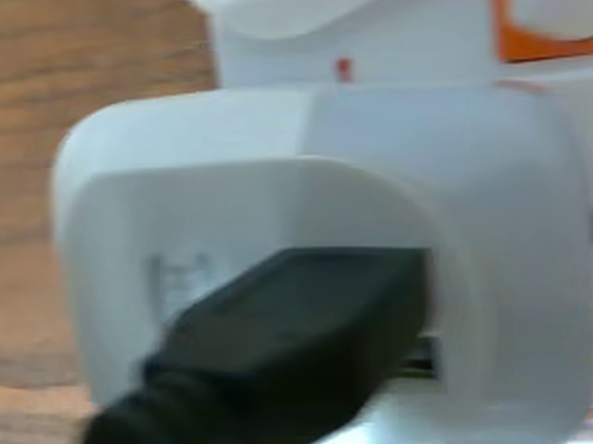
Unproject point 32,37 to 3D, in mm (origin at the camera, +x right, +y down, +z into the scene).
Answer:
(-58, -40, 149)

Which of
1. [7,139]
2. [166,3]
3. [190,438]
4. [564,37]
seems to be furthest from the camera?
[7,139]

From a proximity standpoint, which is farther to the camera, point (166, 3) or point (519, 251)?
point (166, 3)

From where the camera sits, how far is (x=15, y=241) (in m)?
0.17

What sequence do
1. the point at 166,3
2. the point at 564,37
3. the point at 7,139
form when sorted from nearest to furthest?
the point at 564,37
the point at 166,3
the point at 7,139

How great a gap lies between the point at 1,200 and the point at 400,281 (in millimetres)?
130

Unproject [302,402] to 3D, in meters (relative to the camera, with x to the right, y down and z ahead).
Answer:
(0.000, 0.012, 0.047)

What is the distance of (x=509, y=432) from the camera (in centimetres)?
7.5

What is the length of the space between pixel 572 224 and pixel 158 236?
4.5 centimetres

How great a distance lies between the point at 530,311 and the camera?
0.227 ft

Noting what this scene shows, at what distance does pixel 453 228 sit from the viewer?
0.222ft

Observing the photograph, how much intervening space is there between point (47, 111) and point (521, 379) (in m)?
0.12

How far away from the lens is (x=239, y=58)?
0.343 ft

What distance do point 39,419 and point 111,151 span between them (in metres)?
0.12

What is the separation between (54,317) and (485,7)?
4.93 inches

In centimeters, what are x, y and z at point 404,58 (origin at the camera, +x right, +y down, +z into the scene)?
(1.5, -2.3, 9.6)

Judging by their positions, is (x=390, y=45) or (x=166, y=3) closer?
(x=390, y=45)

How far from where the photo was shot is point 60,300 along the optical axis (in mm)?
166

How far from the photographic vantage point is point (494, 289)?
0.07m

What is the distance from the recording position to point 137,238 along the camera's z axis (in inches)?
3.21

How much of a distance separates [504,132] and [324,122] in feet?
0.06

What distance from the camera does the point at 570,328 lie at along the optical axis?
70 millimetres

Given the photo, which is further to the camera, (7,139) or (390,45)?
(7,139)
